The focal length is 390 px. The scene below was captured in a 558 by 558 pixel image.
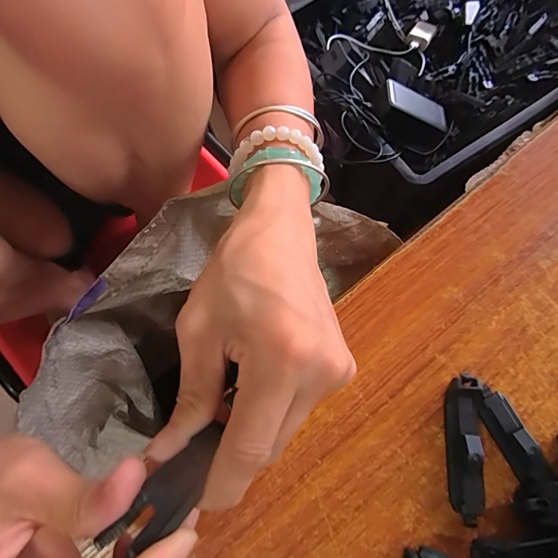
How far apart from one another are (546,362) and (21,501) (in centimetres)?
27.3

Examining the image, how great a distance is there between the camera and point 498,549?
0.616ft

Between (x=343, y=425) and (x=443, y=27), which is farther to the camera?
(x=443, y=27)

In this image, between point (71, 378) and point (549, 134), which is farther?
point (71, 378)

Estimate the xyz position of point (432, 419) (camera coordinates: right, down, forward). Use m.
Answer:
(0.090, 0.082, 0.225)

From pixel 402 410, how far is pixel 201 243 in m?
0.200

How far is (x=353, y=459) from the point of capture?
8.67 inches

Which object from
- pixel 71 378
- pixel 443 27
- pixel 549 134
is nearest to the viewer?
pixel 549 134

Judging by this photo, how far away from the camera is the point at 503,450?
21.9 centimetres

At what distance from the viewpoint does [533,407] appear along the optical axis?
226mm

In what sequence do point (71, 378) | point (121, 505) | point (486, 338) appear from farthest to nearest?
point (71, 378), point (486, 338), point (121, 505)

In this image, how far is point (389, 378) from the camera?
232mm

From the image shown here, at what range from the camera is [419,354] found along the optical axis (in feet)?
0.771

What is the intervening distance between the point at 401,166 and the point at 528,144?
1.091 ft

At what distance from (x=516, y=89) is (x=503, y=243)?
59.6 cm

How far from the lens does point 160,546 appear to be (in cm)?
13.0

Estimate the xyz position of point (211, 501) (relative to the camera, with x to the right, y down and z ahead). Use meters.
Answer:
(-0.024, 0.079, 0.136)

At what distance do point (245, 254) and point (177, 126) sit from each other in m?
0.105

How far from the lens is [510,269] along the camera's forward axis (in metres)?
0.249

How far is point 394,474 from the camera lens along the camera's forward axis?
218 mm

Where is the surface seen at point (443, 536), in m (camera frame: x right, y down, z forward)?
(0.089, 0.140, 0.209)

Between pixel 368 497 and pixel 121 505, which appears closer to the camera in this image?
pixel 121 505

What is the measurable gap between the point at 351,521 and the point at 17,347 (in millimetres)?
400
